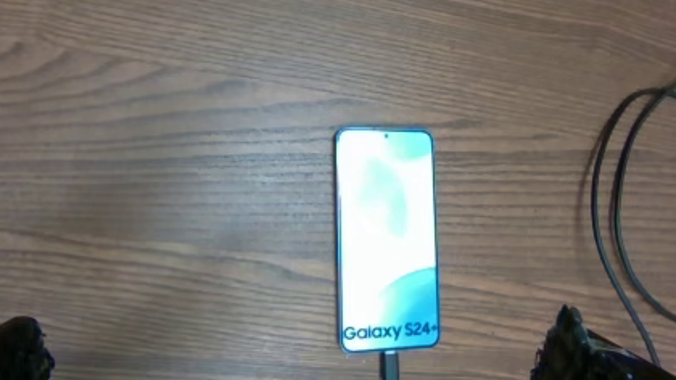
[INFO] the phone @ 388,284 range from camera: 371 millimeters
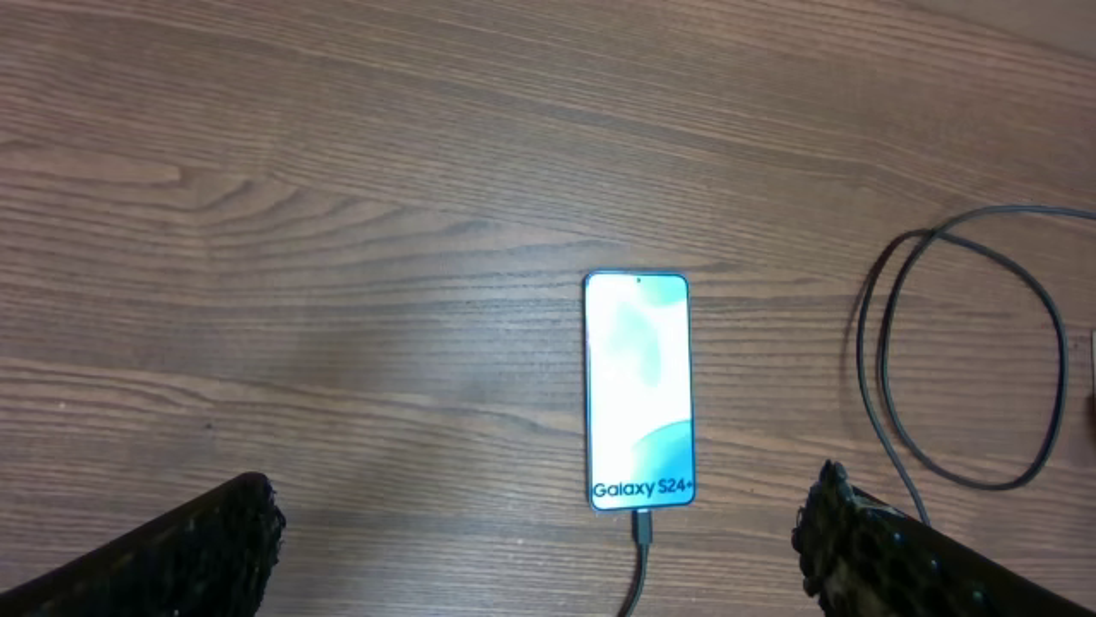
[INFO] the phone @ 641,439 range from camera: 371 millimeters
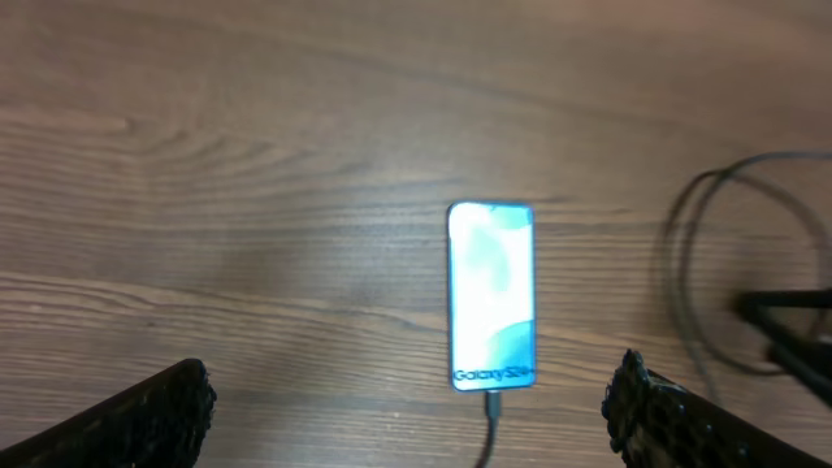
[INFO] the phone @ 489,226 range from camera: 363 millimeters
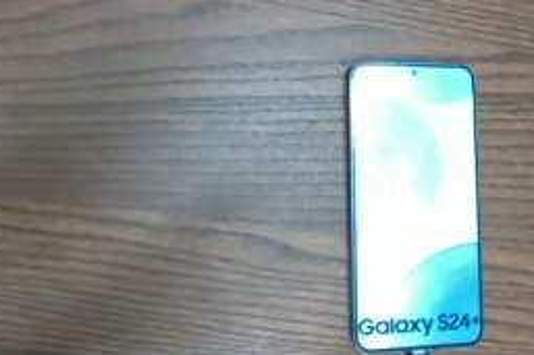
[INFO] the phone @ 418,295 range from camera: 368 millimeters
